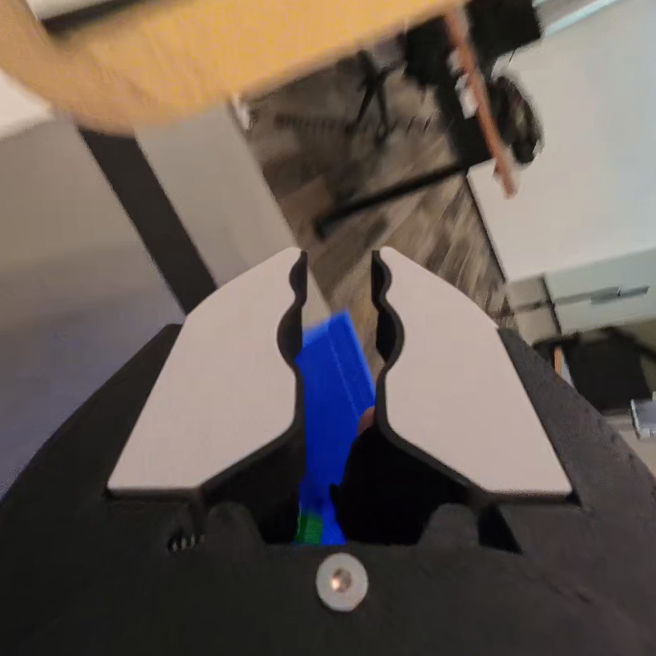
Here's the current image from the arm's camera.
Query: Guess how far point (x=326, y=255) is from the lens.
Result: Roughly 1921 mm.
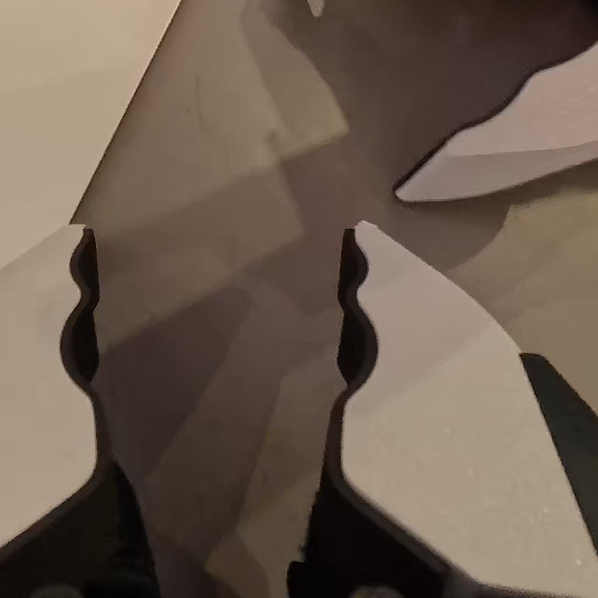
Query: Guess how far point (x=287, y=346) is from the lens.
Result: Roughly 155 mm.
